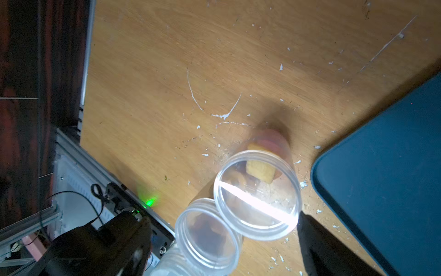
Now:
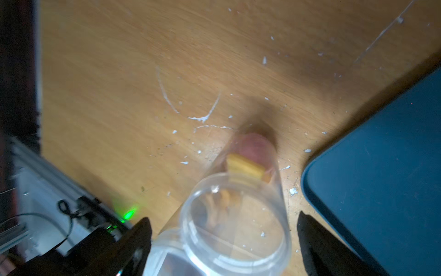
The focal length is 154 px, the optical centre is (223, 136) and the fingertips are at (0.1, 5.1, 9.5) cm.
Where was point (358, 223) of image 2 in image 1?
[365, 217]
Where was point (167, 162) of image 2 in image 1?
[190, 153]
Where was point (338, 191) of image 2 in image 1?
[345, 185]
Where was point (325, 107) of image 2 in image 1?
[334, 108]
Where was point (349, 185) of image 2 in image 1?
[356, 180]
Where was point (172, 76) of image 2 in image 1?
[200, 79]
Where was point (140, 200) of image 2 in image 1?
[162, 188]
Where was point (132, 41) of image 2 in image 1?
[168, 49]
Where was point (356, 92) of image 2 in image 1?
[362, 96]
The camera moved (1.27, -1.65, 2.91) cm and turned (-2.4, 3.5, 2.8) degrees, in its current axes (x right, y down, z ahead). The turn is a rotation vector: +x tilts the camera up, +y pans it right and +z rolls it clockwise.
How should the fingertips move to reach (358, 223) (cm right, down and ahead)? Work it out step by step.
Match in image 1: (365, 217)
Lens distortion: small
With the camera's turn undone = (365, 217) rotated by (2.4, -3.5, -2.8) degrees = (349, 199)
Shift in y = 199 - 223 = -24 px
Pixels from centre = 199 - 136 = 63 px
Depth = (focal length · move down - pixels from centre · move ahead) / shift = (154 · (-1.65) - 63 · 2.91) / (-24) = (-254.1 - 183.33) / (-24) = -437.43 / (-24) = 18.2 cm
Right of the camera ≈ 16.0 cm
Down from the camera ≈ 9.6 cm
Offset = (right, down, depth) - fingertips = (16.0, 9.6, 18.2) - (0.1, 5.1, 9.5) = (15.9, 4.5, 8.7) cm
Between the fingers? no
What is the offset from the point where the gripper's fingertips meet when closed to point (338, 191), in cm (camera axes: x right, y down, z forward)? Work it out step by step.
Match in image 1: (345, 185)
Lens distortion: small
With the camera's turn undone = (345, 185) rotated by (2.4, -3.5, -2.8) degrees = (331, 171)
Shift in y = 171 - 191 = -20 px
Pixels from centre = 171 - 136 = 35 px
Depth = (focal length · move down - pixels from centre · move ahead) / shift = (154 · (-1.65) - 35 · 2.91) / (-20) = (-254.1 - 101.85) / (-20) = -355.95 / (-20) = 17.8 cm
Right of the camera ≈ 13.3 cm
Down from the camera ≈ 5.9 cm
Offset = (right, down, depth) - fingertips = (13.3, 5.9, 17.8) - (0.1, 5.1, 9.5) = (13.2, 0.8, 8.3) cm
Between the fingers? no
